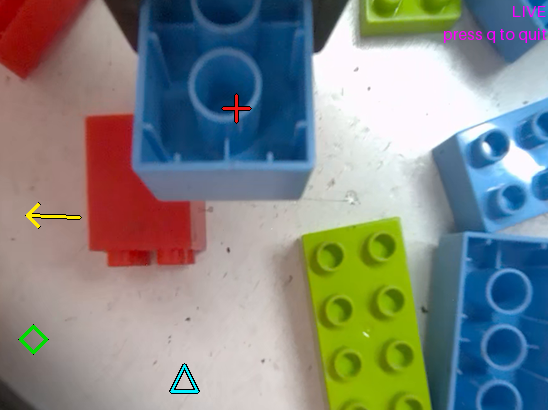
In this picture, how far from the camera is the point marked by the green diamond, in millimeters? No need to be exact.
Close to 149 mm.
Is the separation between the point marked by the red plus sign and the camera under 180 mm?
Yes.
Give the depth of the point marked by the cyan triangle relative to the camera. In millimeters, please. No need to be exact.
149 mm, roughly.
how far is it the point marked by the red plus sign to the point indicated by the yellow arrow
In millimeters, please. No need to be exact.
It comes to 114 mm.
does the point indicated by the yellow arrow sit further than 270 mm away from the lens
No.
